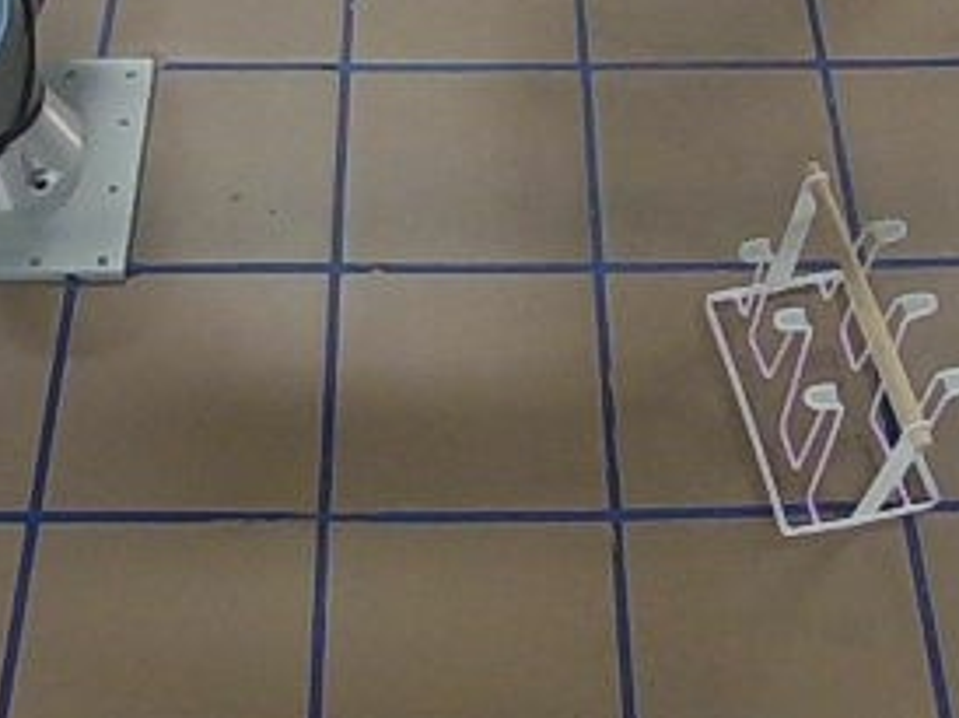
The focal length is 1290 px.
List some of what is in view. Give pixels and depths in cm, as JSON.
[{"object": "white wire cup rack", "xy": [813, 348], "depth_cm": 113.9}]
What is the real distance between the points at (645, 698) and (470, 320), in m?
0.359
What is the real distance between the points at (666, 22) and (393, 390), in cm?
50.1
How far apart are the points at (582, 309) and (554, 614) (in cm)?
27.9
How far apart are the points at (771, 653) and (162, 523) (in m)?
0.498
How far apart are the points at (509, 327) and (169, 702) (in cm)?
42.3
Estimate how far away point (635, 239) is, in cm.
119.4
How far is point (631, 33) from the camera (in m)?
1.316
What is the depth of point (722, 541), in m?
1.050
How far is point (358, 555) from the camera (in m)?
1.050
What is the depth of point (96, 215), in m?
1.198
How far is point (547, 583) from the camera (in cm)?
103.5
